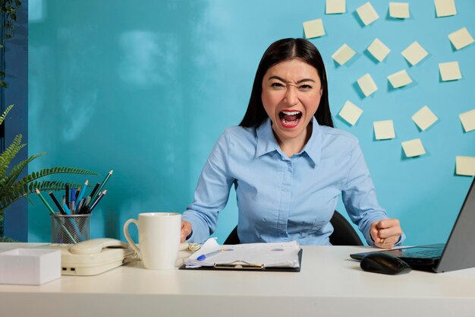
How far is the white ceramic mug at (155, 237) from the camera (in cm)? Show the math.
Opposite edges: (123, 232), (180, 232)
Actual size across the line of sight ≈ 10.3 cm
Size in pixels = 180 − 123 = 57 px
Focal length ≈ 530 px
Distance = focal length × actual size / size in pixels = 530 × 10.3 / 57 = 95.8 cm
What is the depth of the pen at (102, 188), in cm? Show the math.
Opposite edges: (112, 169), (91, 203)
Actual size across the line of sight ≈ 12.4 cm
Size in pixels = √((112 − 91)² + (203 − 169)²) = 40 px
Distance = focal length × actual size / size in pixels = 530 × 12.4 / 40 = 164.3 cm
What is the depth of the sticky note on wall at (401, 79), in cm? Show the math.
Opposite edges: (390, 84), (409, 75)
Actual size across the line of sight ≈ 9.5 cm
Size in pixels = √((409 − 390)² + (84 − 75)²) = 21 px
Distance = focal length × actual size / size in pixels = 530 × 9.5 / 21 = 239.8 cm
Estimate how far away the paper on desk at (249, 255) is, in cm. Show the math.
Opposite edges: (184, 260), (299, 262)
Actual size across the line of sight ≈ 22.7 cm
Size in pixels = √((299 − 184)² + (262 − 260)²) = 115 px
Distance = focal length × actual size / size in pixels = 530 × 22.7 / 115 = 104.6 cm
